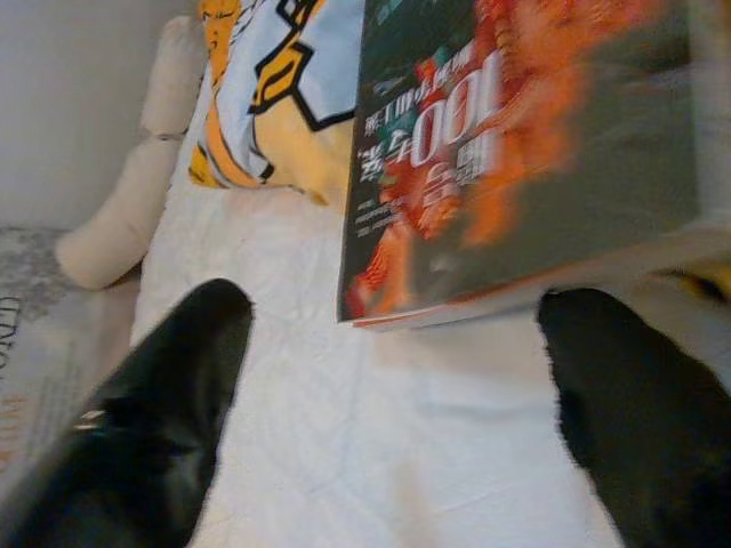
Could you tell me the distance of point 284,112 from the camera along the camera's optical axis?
24.5cm

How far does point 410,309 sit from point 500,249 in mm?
39

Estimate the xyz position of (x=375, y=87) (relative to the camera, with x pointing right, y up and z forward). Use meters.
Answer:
(0.004, 0.074, 0.186)

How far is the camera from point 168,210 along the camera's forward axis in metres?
0.900

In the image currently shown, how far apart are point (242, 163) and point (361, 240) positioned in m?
0.168

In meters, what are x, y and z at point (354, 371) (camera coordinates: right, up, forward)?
(-0.005, -0.048, 0.216)

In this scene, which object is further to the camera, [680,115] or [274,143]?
[274,143]

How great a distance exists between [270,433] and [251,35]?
25.1 centimetres

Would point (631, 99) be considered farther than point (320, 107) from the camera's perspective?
No

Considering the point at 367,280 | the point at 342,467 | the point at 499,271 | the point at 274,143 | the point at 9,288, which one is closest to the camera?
the point at 499,271

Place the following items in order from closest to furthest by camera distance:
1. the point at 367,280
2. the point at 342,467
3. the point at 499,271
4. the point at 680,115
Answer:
the point at 680,115 < the point at 499,271 < the point at 367,280 < the point at 342,467

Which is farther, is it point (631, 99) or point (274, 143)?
point (274, 143)

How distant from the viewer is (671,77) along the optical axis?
0.077m

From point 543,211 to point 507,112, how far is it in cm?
3.2

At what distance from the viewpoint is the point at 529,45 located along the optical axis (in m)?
0.111

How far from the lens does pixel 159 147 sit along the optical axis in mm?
968

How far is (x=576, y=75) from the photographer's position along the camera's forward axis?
9.6cm

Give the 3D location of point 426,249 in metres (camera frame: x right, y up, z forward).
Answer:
(0.018, 0.006, 0.137)

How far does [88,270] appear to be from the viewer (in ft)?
3.212

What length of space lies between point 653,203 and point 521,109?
0.151ft

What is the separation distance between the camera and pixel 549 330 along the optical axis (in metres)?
0.093

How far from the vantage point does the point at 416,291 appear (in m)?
0.138

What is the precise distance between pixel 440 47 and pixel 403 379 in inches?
4.88
